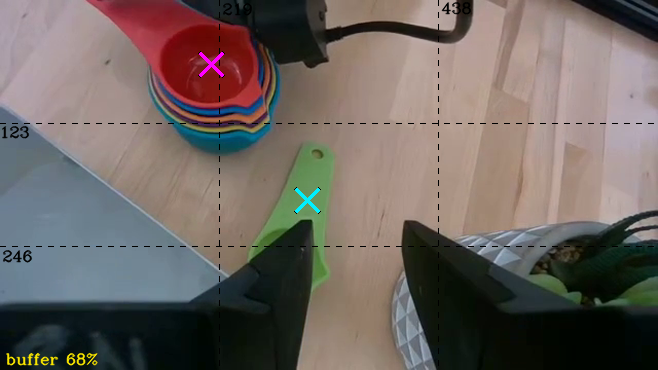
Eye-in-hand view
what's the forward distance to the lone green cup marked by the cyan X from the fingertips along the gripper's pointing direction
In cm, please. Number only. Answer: 13.6
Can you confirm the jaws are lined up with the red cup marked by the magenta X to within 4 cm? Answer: No
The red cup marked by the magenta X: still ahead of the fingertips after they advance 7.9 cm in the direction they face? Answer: Yes
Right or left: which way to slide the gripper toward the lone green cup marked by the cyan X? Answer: left
